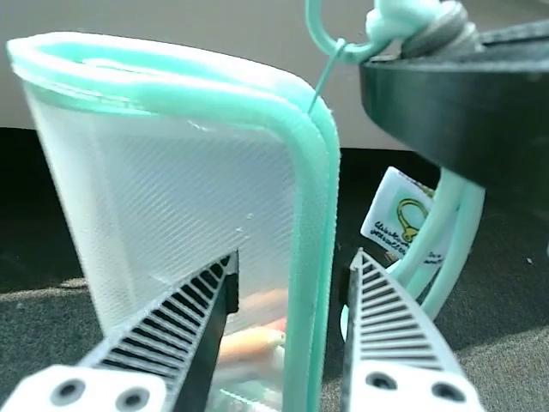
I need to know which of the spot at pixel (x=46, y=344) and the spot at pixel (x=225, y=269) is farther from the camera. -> The spot at pixel (x=46, y=344).
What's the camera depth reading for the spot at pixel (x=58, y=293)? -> Roughly 294 millimeters.
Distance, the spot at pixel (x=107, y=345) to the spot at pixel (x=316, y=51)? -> Roughly 389 millimeters.
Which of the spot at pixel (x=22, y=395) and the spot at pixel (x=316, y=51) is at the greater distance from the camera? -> The spot at pixel (x=316, y=51).
